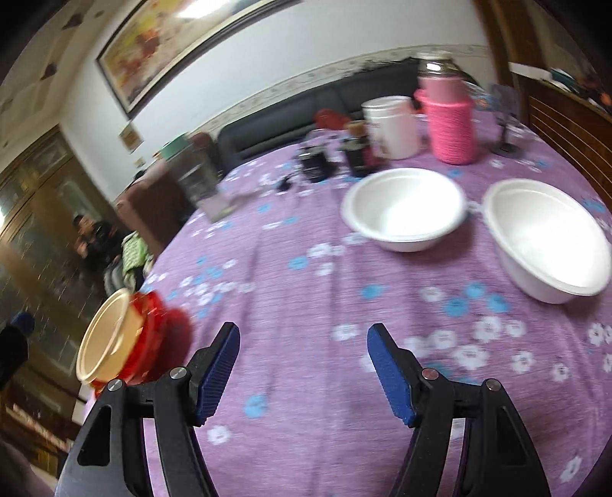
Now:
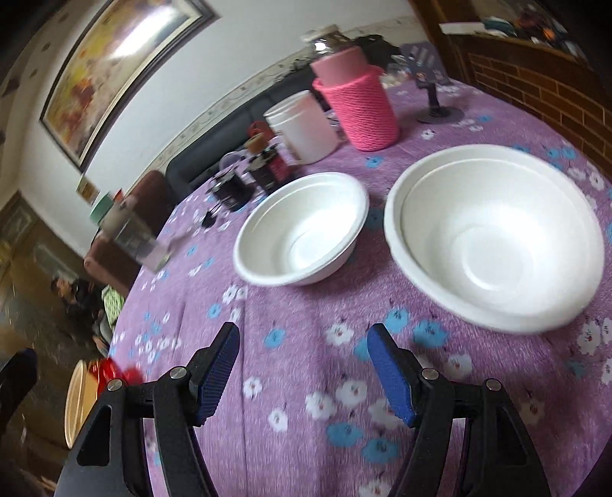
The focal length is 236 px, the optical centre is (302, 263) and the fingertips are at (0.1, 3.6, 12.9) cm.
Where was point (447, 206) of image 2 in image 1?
[514, 221]
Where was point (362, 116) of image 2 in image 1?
[451, 133]
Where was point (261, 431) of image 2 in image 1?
[352, 372]
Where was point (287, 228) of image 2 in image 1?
[386, 205]
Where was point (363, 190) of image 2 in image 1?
[460, 191]
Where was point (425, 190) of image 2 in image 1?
[502, 205]
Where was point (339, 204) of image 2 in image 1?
[438, 197]
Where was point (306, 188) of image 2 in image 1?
[408, 177]
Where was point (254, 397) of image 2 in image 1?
[346, 341]
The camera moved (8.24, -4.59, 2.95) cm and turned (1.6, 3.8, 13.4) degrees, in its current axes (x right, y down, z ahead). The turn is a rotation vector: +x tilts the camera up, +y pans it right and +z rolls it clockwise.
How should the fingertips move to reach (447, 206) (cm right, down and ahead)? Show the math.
Match in image 1: (514, 221)
Lens distortion: too large to triangulate
Estimated depth ≈ 15.6 cm
Right of the camera ≈ 11.4 cm
Down from the camera ≈ -4.5 cm
Offset = (right, down, depth) − fingertips = (11.4, -4.5, 15.6) − (0.1, 3.6, 12.9) = (11.3, -8.1, 2.7) cm
Would the fingertips close on that exact spot? no
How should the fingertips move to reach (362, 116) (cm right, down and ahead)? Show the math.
Match in image 1: (451, 133)
Lens distortion: too large to triangulate
Estimated depth ≈ 24.7 cm
Right of the camera ≈ 7.5 cm
Down from the camera ≈ -18.5 cm
Offset = (right, down, depth) − fingertips = (7.5, -18.5, 24.7) − (0.1, 3.6, 12.9) = (7.4, -22.1, 11.8) cm
Would the fingertips close on that exact spot? no
